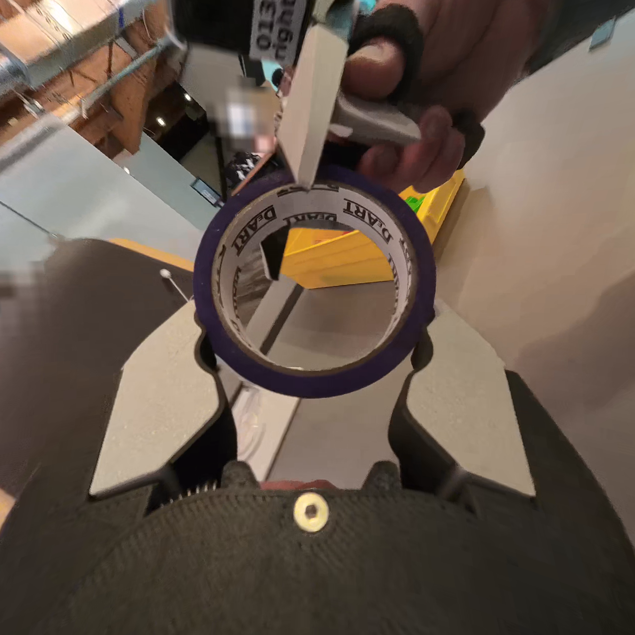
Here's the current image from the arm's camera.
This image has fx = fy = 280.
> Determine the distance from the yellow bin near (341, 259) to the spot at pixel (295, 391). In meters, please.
0.308 m
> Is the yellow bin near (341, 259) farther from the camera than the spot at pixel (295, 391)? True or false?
true
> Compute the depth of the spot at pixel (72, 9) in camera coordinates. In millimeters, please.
2503 mm
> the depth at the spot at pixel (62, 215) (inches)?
141.5 in
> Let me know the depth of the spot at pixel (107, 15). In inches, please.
105.3 in
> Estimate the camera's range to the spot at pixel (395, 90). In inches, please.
4.9 in
